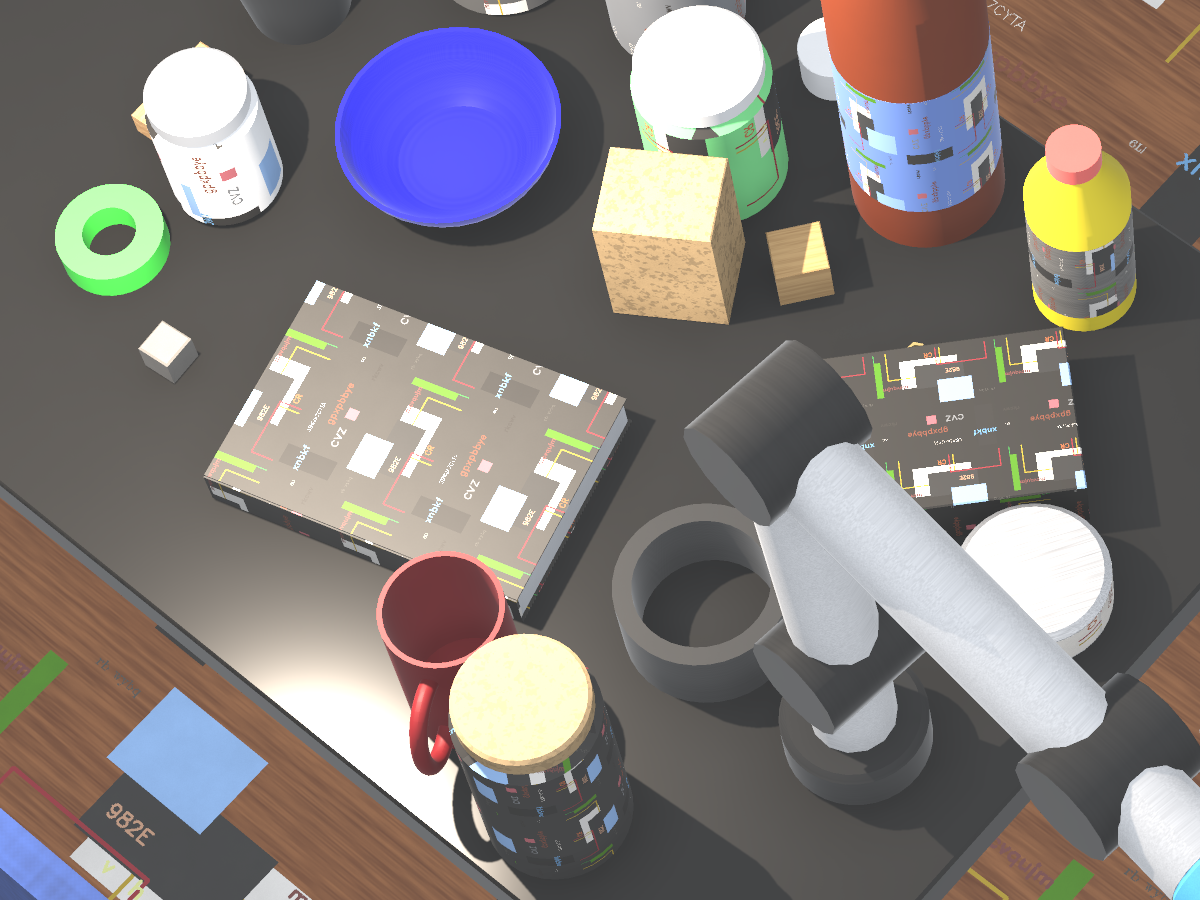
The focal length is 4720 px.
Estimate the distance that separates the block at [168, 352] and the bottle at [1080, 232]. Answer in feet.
1.7 ft

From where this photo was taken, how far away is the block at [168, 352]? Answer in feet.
8.8 ft

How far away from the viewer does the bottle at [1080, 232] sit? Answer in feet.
8.4 ft

